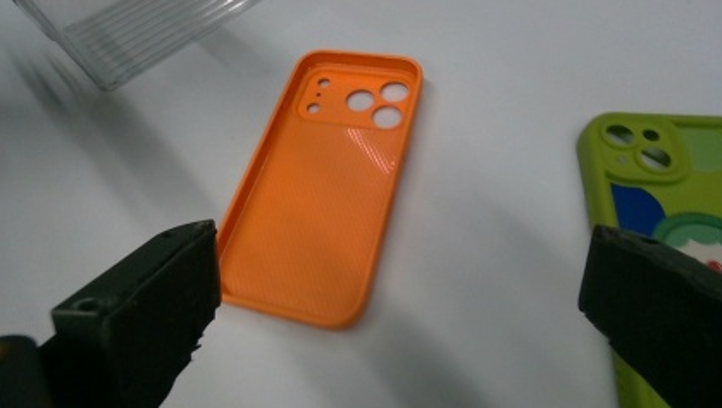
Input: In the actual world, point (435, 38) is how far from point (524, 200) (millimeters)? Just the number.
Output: 121
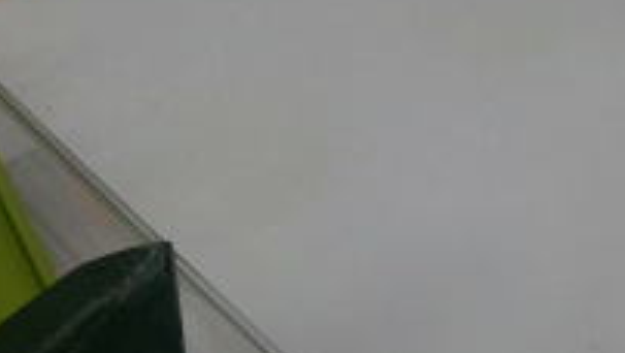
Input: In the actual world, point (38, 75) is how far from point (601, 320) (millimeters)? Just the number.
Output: 260
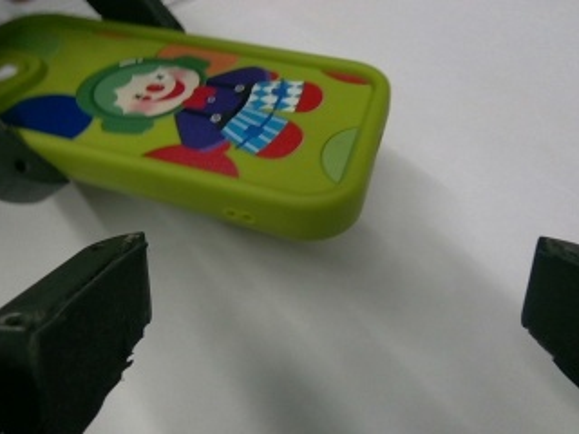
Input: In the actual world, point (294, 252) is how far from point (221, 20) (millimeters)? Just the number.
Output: 178
